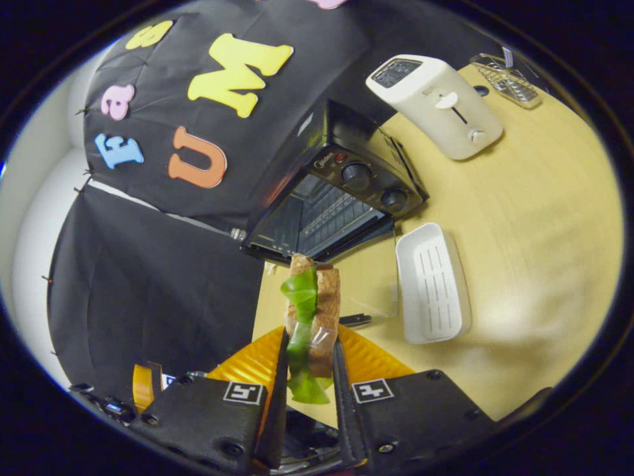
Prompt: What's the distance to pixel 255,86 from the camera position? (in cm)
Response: About 49.8 centimetres.

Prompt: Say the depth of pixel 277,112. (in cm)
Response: About 57.4 centimetres.

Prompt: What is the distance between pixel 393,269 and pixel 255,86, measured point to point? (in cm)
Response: About 70.6 centimetres.

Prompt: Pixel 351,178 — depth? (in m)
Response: About 0.248 metres.

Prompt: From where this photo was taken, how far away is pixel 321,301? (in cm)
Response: About 12.5 centimetres.

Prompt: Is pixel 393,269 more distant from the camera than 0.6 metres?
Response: No.

